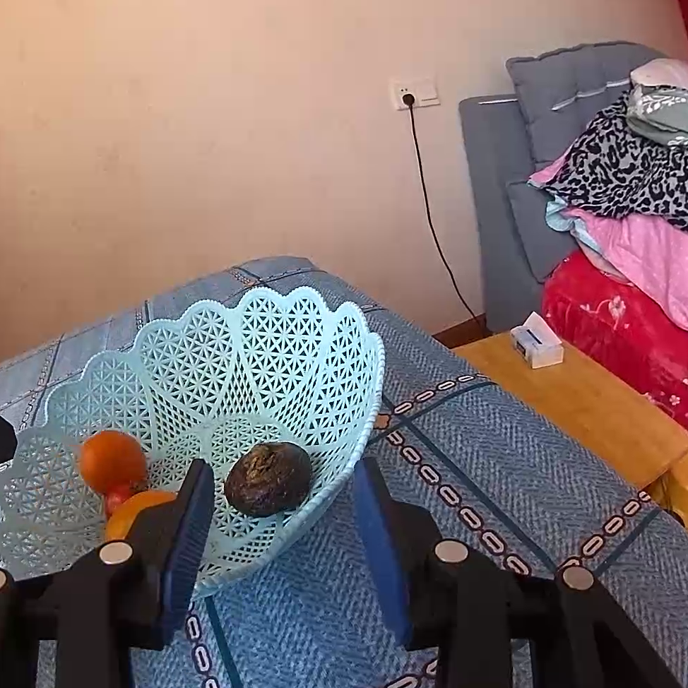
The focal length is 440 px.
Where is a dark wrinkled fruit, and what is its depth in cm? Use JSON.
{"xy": [270, 480], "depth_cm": 18.5}
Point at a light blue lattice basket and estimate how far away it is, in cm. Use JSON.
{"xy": [215, 381], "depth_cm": 29.2}
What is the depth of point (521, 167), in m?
1.205
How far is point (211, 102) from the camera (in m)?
1.017
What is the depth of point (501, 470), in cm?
18.5
